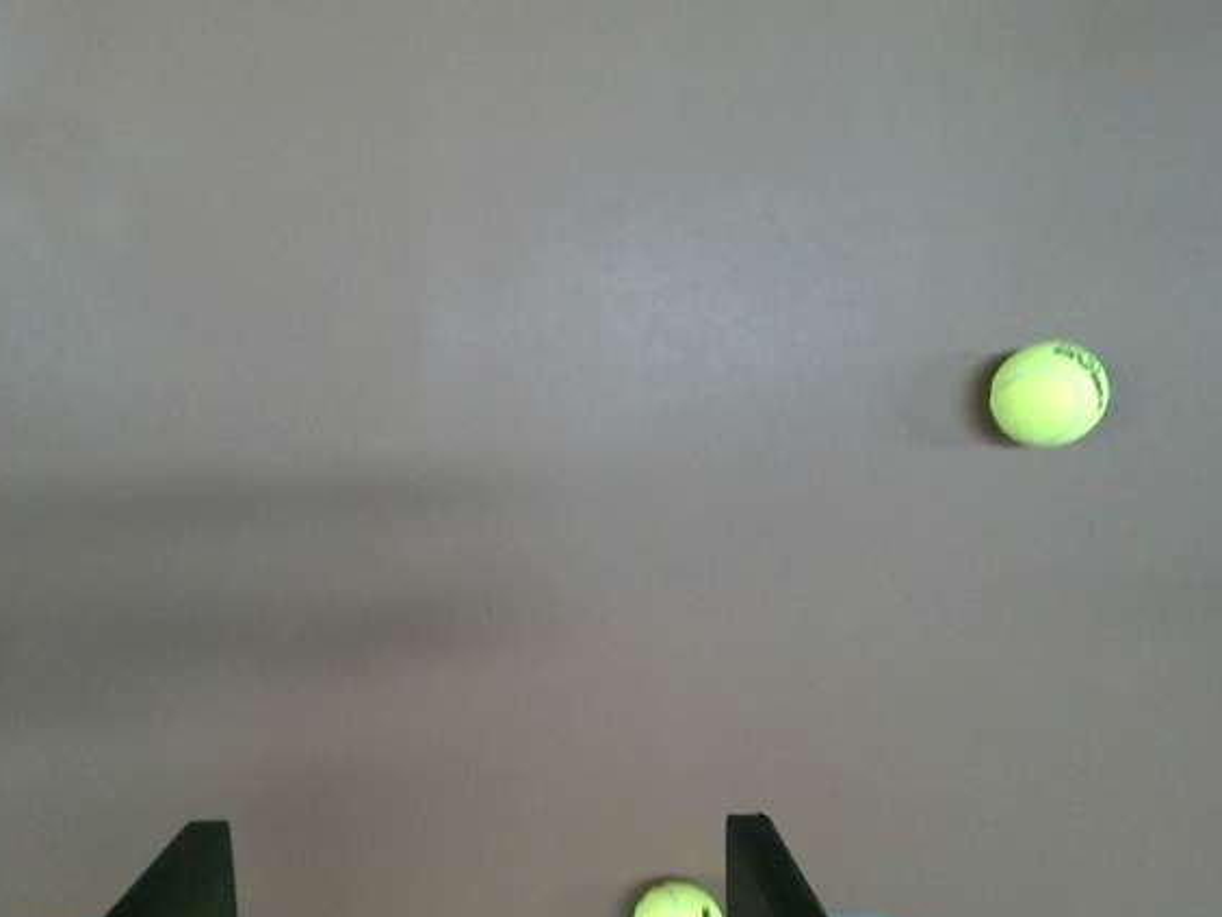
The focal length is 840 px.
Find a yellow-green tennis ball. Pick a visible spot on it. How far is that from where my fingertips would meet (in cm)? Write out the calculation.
Where the fingertips would meet: pixel (480, 829), depth ≈ 16.4 cm
Yellow-green tennis ball: pixel (1047, 399), depth ≈ 53.0 cm
Ahead = object depth − fingertip depth = 53.0 − 16.4 = 36.6 cm
Right of the fingertips ≈ 33.6 cm
Down from the fingertips ≈ -13.9 cm
Total distance = √(ahead² + right² + down²) = √(36.6² + 33.6² + (-13.9)²) = 51.6 cm
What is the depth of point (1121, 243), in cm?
55.9
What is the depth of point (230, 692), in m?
0.625
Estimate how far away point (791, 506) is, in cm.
59.5
